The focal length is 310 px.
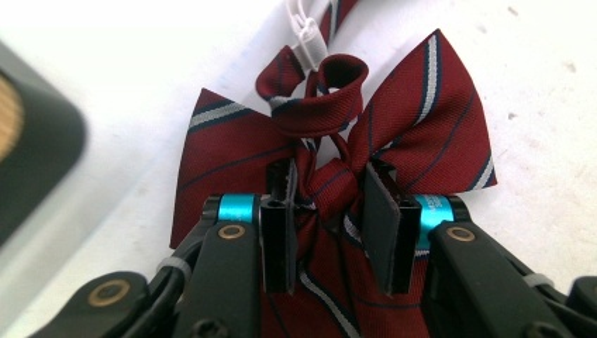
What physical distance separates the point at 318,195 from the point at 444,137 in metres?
0.042

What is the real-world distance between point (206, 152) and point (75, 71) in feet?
0.262

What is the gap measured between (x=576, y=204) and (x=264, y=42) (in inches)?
5.52

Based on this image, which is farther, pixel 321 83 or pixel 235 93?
pixel 235 93

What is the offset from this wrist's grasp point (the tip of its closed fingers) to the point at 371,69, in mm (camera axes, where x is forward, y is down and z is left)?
(13, -47, -20)

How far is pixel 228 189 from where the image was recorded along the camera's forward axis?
100 mm

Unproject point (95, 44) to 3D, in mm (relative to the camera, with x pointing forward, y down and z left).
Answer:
(129, -53, 86)

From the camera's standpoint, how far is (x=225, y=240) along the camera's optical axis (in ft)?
0.218

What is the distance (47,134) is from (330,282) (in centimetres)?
10.9

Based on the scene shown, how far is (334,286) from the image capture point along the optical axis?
93 millimetres

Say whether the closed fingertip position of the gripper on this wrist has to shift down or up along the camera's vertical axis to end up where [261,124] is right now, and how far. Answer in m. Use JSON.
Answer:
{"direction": "up", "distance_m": 0.020}

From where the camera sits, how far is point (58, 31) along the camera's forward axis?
13.0cm

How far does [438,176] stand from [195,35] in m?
0.110

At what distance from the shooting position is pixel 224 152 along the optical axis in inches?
3.84

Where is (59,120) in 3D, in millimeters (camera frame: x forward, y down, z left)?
(112, -17, 88)

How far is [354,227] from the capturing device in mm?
94

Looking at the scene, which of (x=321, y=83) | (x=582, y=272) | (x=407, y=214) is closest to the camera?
(x=407, y=214)

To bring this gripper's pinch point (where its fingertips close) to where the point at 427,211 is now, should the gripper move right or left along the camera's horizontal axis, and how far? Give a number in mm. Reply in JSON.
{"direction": "right", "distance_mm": 22}

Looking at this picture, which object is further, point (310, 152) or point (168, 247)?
point (168, 247)

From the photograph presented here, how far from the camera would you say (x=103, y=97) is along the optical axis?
0.415 feet

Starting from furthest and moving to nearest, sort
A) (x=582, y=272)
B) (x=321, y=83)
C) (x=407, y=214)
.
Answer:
(x=582, y=272) > (x=321, y=83) > (x=407, y=214)

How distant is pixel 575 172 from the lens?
119 mm

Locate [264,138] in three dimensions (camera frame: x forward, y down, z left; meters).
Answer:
(0.097, -0.009, 0.011)

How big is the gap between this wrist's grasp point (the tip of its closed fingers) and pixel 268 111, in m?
0.039

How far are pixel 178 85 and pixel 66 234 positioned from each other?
0.246 feet

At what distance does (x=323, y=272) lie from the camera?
94 mm

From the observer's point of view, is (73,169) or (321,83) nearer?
(321,83)
